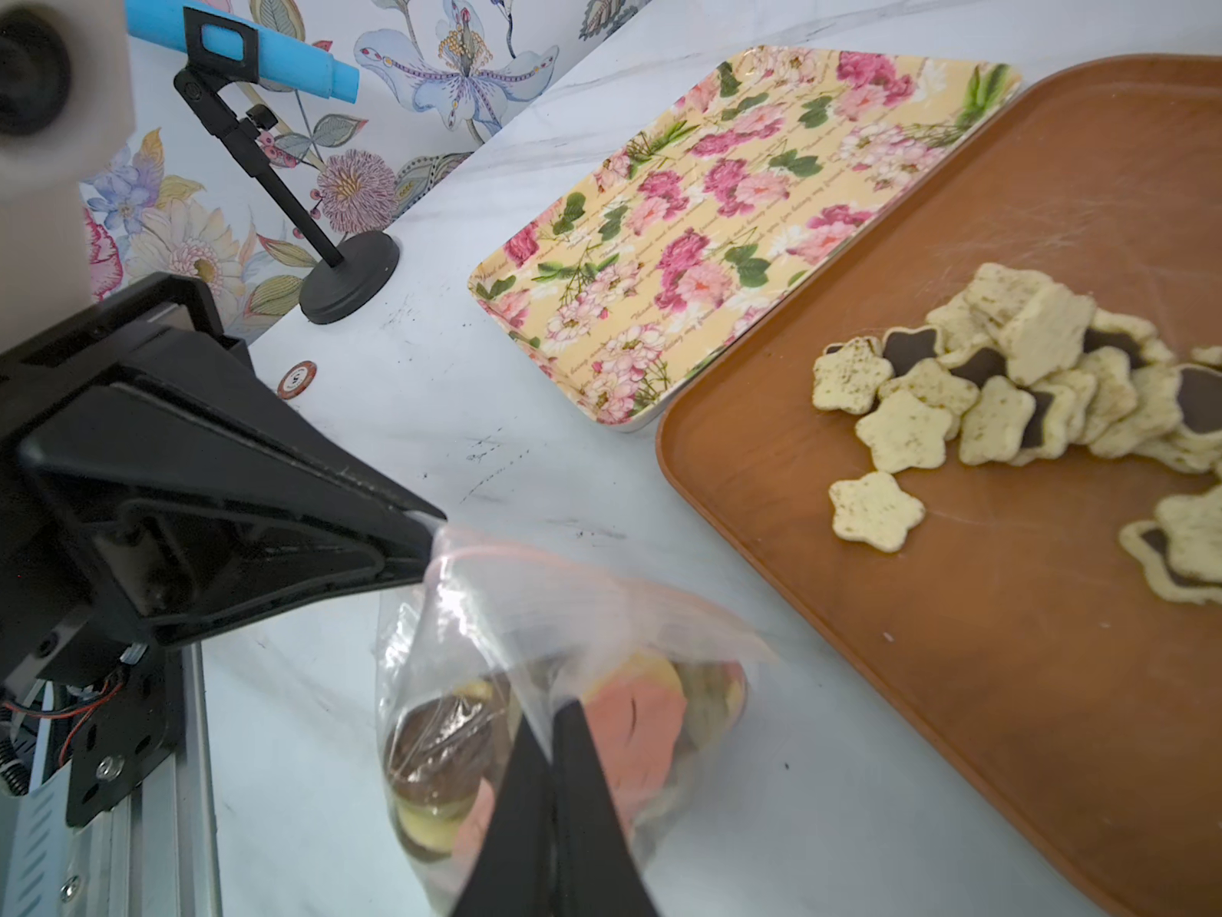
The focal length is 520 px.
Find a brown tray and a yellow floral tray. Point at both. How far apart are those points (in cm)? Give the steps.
Brown tray: at (1115, 708), depth ≈ 14.7 cm
Yellow floral tray: at (649, 266), depth ≈ 33.7 cm
Offset in the image plane ≈ 20.3 cm
Depth offset = 33.7 - 14.7 = 19.0 cm
Total distance = √(offset in the image plane² + depth offset²) = √(20.3² + 19.0²) = 27.8 cm
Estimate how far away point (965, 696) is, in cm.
16.2
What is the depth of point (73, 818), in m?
0.278
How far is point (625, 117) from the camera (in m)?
0.472
